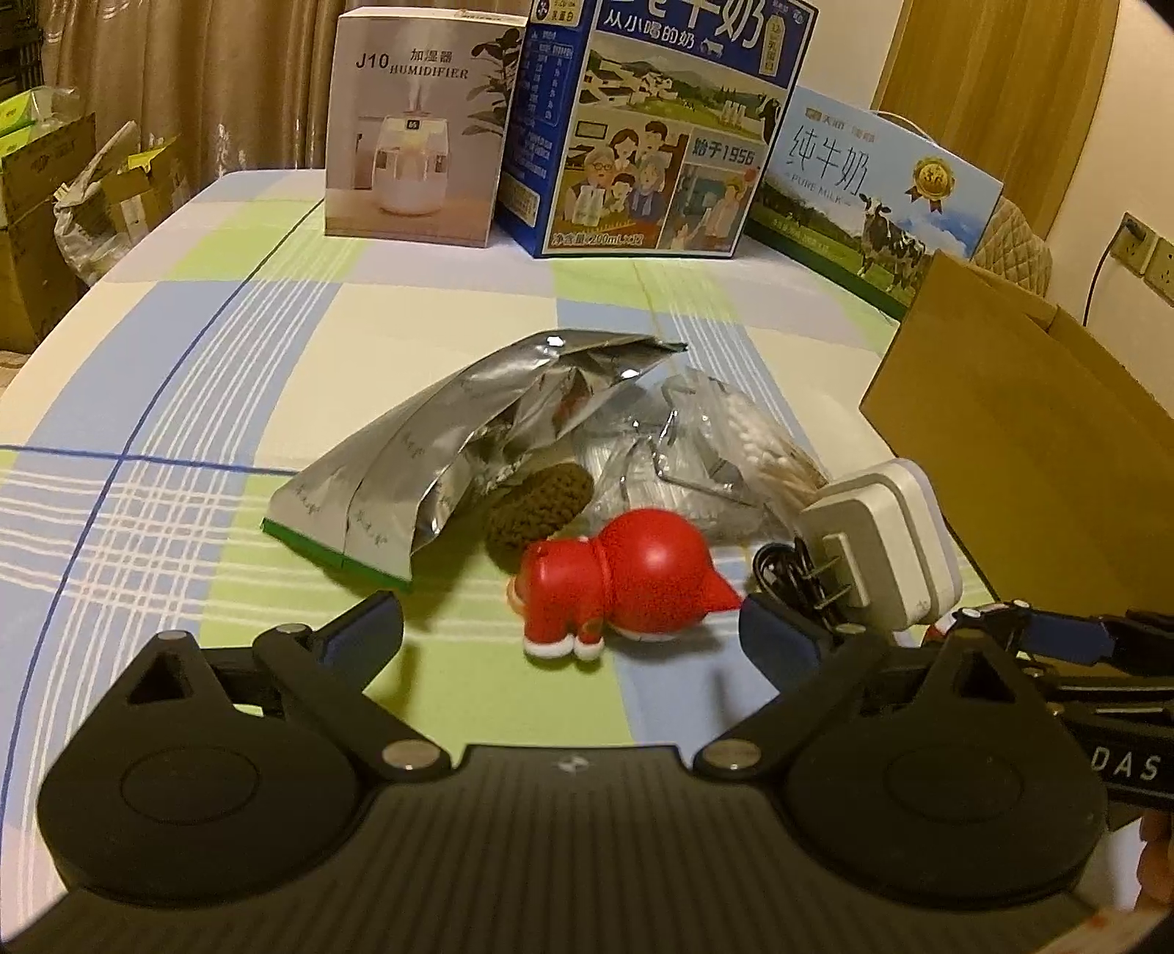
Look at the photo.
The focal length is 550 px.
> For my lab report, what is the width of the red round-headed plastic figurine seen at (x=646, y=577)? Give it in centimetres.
4 cm
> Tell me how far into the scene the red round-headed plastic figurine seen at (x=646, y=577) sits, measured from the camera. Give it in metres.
0.17 m
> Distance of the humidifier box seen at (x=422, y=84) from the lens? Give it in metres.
0.31 m
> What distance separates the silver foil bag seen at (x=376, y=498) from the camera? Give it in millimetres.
173 mm
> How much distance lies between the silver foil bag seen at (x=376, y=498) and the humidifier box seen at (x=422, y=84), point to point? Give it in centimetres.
31 cm
